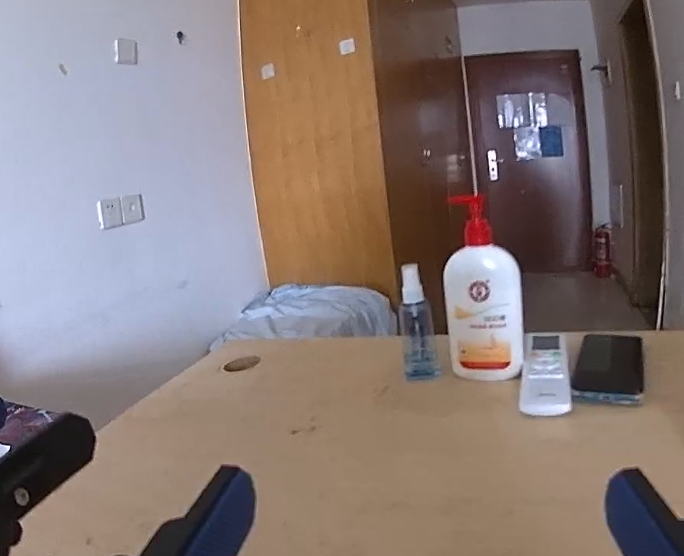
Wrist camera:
[request] Need the farther of the surface at (x=442, y=1) and the surface at (x=323, y=78) from the camera.
(a) the surface at (x=323, y=78) (b) the surface at (x=442, y=1)
[reply] b
[request] Of the surface at (x=83, y=70) and the surface at (x=605, y=27), which sits deeper in the scene?
(a) the surface at (x=605, y=27) (b) the surface at (x=83, y=70)
[reply] a
[request] What's the z-distance of the surface at (x=293, y=377) from the camera?
(a) 1.9 feet (b) 1.0 feet
[reply] a
[request] How far is the surface at (x=343, y=202) from me, looking through this camera?
(a) 12.3 feet (b) 6.1 feet
[reply] b
[request] Estimate the camera's range to the surface at (x=461, y=165).
(a) 47.2 feet (b) 11.4 feet (c) 23.2 feet
[reply] b
